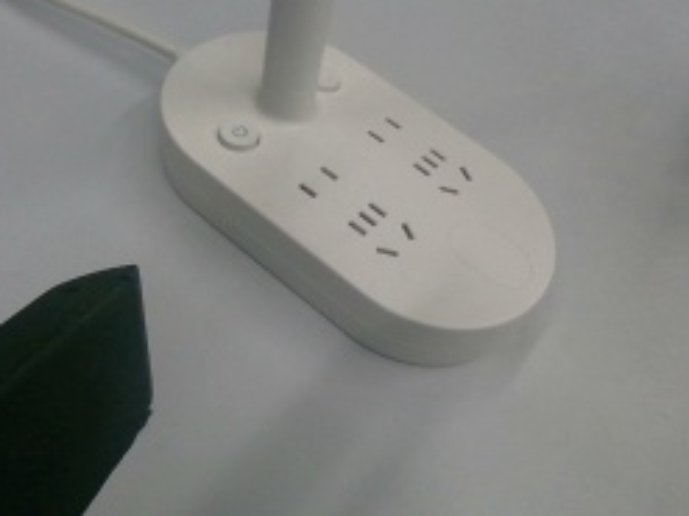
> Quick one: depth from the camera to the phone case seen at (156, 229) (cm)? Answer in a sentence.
I don't see any phone case in this image.
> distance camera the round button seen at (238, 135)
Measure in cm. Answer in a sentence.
The round button seen at (238, 135) is at a depth of 24 cm.
